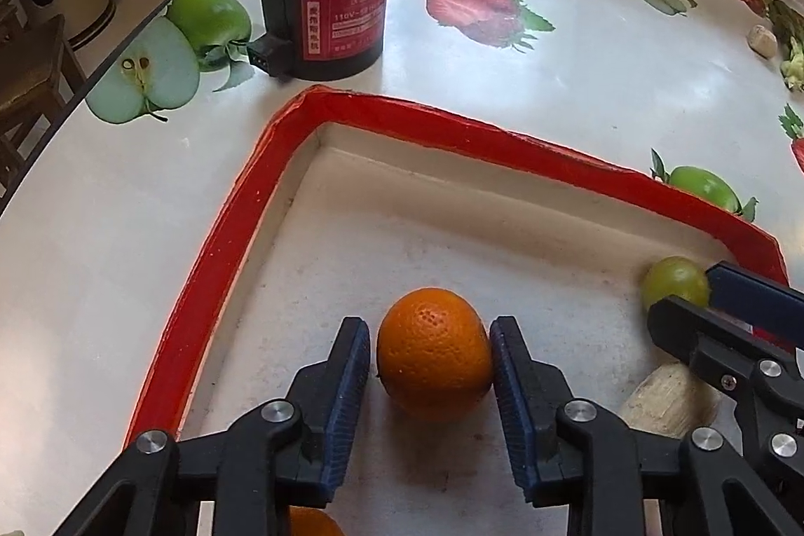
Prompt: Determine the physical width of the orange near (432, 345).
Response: Roughly 29 mm.

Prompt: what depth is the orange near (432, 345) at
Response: Roughly 103 mm.

